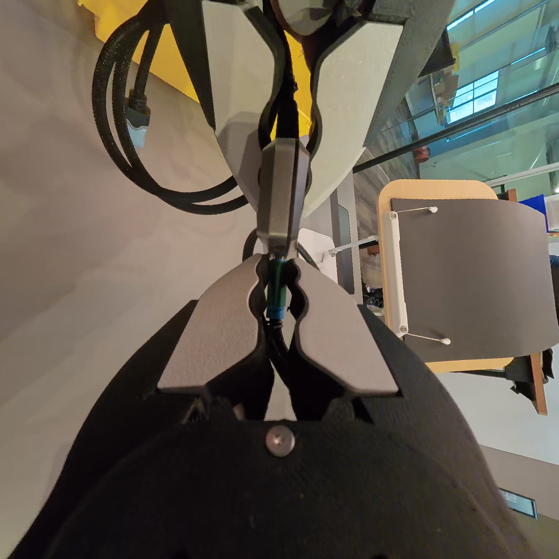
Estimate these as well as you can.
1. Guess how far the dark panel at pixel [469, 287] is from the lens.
41.6cm
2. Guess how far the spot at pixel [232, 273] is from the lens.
11.0cm
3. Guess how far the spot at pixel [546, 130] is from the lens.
393.8cm
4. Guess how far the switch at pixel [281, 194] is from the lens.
9.2cm
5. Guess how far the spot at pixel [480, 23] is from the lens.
438.7cm
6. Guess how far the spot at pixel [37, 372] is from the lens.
18.2cm
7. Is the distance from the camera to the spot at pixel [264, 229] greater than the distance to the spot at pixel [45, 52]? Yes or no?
no
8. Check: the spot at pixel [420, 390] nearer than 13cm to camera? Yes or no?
yes
